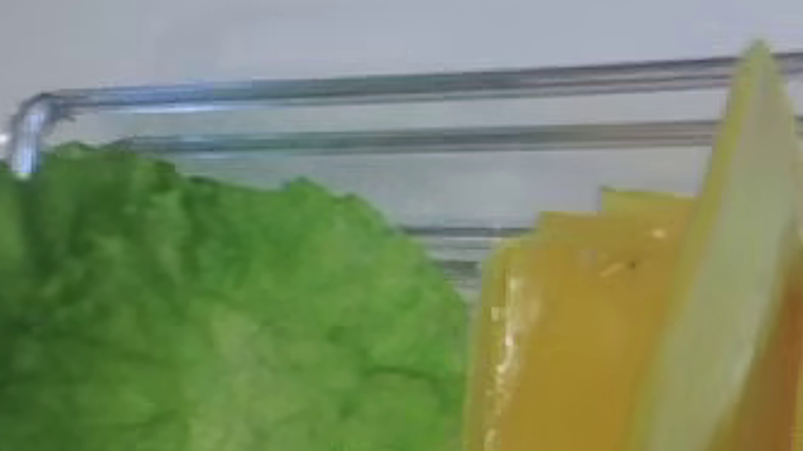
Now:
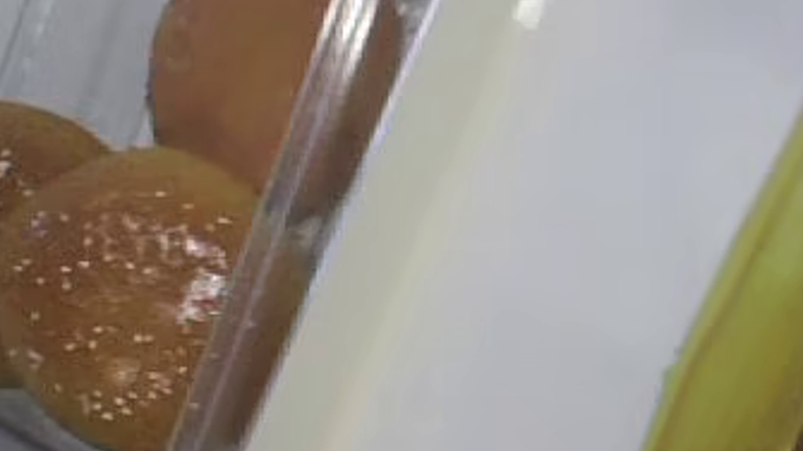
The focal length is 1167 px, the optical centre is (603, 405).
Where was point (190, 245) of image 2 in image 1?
out of view
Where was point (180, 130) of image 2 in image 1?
out of view
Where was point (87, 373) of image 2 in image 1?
out of view
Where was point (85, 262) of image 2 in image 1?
out of view
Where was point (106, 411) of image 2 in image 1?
out of view
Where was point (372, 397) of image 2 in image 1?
out of view
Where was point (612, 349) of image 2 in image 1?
out of view
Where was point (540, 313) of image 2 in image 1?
out of view
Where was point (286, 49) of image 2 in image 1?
out of view
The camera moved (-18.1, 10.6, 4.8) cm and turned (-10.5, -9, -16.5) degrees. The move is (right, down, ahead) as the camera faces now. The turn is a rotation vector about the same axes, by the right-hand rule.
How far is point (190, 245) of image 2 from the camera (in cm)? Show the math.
Same point in image 1: out of view, so can't triangulate
Depth by eye ~ 34.0 cm
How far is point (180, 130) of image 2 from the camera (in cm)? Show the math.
Same point in image 1: out of view, so can't triangulate
Depth by eye ~ 37.6 cm
